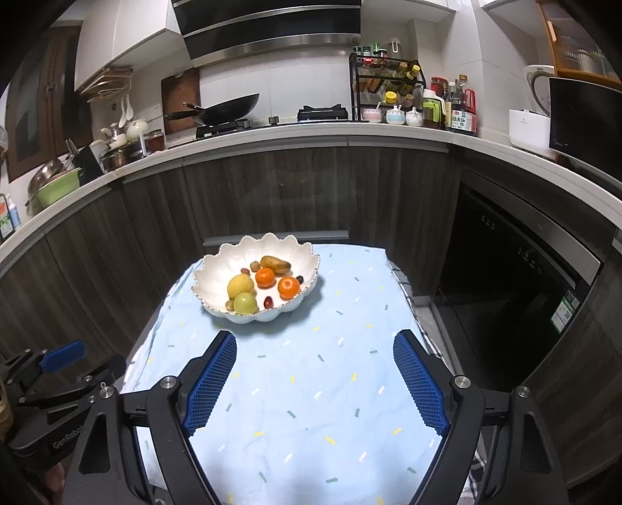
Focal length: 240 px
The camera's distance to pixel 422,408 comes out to 75 millimetres.
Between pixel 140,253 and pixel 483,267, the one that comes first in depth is pixel 483,267.
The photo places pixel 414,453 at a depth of 224 millimetres.
